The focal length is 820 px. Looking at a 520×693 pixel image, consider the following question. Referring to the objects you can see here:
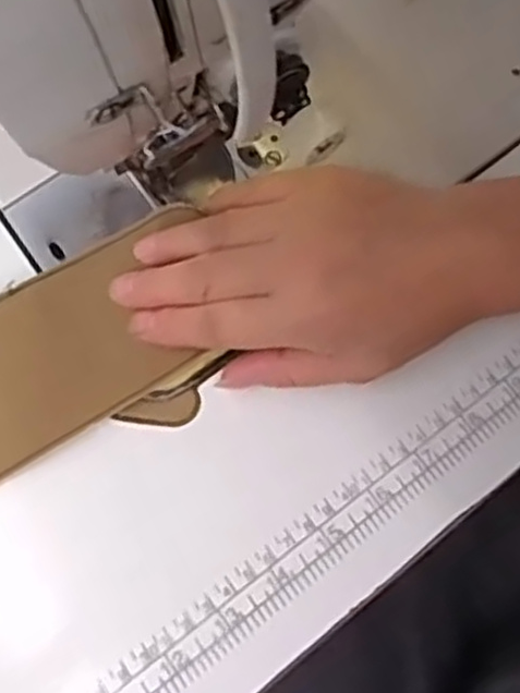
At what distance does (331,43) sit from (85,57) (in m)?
0.218

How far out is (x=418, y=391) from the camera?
1.183 feet

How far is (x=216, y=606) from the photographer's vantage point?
34.6 cm

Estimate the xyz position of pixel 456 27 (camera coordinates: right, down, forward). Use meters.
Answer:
(0.099, -0.161, 0.392)

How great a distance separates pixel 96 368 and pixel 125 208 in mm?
74

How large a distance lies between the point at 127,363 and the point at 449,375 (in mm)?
141

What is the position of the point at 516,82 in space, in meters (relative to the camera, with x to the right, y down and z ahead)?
(0.127, -0.131, 0.385)

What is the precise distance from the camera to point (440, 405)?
14.09 inches

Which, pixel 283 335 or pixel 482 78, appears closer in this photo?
pixel 283 335

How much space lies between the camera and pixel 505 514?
0.503 m

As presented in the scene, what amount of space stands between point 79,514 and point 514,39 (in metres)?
0.301

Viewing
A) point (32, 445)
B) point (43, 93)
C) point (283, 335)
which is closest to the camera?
point (43, 93)

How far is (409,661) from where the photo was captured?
437 millimetres

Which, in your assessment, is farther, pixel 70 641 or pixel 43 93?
pixel 70 641

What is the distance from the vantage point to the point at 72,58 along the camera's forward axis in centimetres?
19.5

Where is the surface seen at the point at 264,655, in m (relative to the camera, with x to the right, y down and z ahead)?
(0.002, 0.119, 0.341)

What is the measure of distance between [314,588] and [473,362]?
11.6 centimetres

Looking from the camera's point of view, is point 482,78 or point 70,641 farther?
point 482,78

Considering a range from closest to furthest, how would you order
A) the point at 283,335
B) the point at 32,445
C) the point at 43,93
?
the point at 43,93 → the point at 283,335 → the point at 32,445

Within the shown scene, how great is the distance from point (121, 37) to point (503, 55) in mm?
257

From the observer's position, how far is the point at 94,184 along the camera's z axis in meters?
0.380

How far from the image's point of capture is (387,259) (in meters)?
0.318

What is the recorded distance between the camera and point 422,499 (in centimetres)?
34.9
